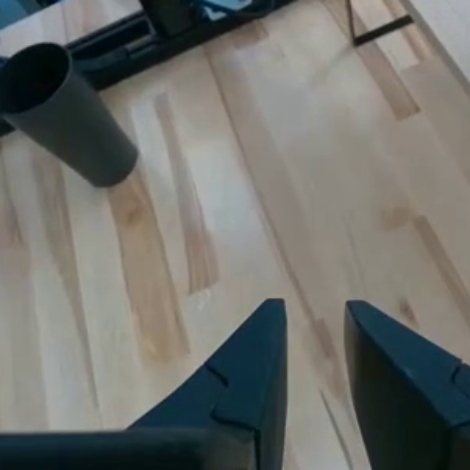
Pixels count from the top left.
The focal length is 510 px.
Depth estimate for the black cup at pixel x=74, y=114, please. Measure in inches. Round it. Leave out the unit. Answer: 17
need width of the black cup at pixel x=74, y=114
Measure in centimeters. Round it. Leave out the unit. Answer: 7
